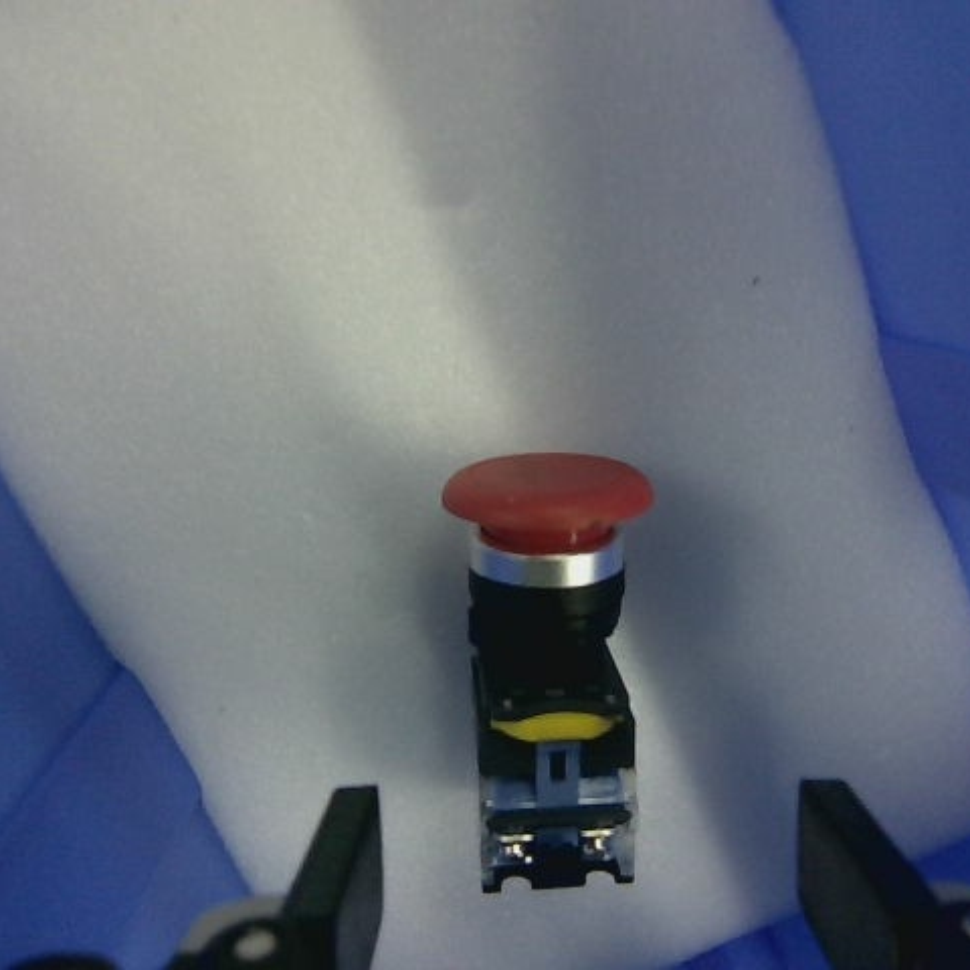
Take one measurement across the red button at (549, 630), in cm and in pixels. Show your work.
True size ≈ 8.3 cm
Edge pixels: (549, 455), (549, 888)
Size in the image = 888 - 455 = 433 px
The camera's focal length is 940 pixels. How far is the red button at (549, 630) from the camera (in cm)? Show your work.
Distance from the camera = focal length · true size / size in the image = 940 · 8.3 / 433 = 18.0 cm
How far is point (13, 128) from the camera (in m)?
0.172
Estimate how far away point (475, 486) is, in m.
0.178
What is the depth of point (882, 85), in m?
0.156
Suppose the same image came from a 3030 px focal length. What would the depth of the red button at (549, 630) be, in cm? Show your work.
Distance from the camera = focal length · true size / size in the image = 3030 · 8.3 / 433 = 58.1 cm
